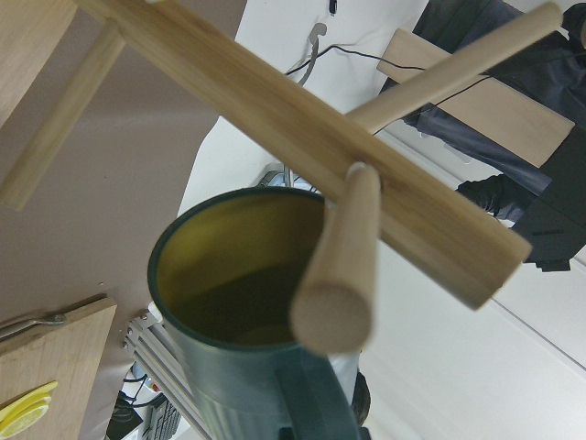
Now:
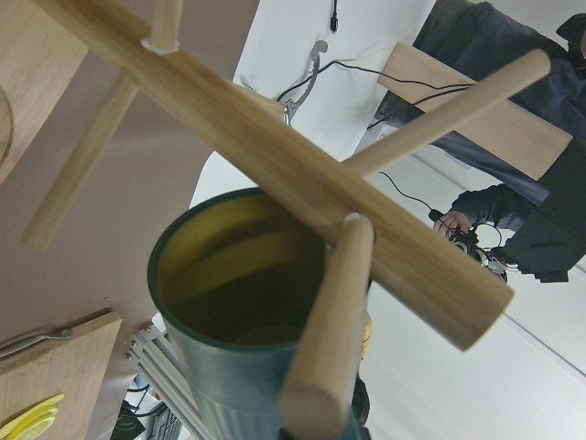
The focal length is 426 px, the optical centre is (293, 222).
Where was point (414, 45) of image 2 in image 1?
[414, 31]
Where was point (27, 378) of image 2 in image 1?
[19, 364]
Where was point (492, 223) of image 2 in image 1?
[492, 213]
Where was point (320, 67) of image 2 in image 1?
[319, 51]
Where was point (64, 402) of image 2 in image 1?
[58, 391]
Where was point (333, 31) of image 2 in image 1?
[332, 13]
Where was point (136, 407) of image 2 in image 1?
[133, 398]
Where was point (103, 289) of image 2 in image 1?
[97, 273]
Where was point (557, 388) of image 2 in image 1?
[556, 380]
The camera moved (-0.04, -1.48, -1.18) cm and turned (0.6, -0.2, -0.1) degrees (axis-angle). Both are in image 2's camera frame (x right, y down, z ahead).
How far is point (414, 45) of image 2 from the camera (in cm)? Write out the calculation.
Match in image 1: (414, 31)
Lens distortion: small
Without the rotation = (414, 31) rotated by (-0.6, 0.2, 0.1) degrees = (415, 36)
Shift in y = 36 − 45 = -9 px, too small to triangulate
Estimated depth ≈ 124.1 cm
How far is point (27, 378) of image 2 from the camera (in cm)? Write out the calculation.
Match in image 1: (19, 364)
Lens distortion: small
Without the rotation = (19, 364) rotated by (-0.6, 0.2, 0.1) degrees = (20, 368)
Shift in y = 368 − 378 = -10 px
Pixels from centre = 368 − 222 = 146 px
Depth = (focal length × move down − pixels from centre × move ahead) ÷ shift = (426 × (-1.48) − 146 × (-1.18)) ÷ (-10) = (-630.48 − (-172.28)) ÷ (-10) = -458.2 ÷ (-10) = 45.8 cm
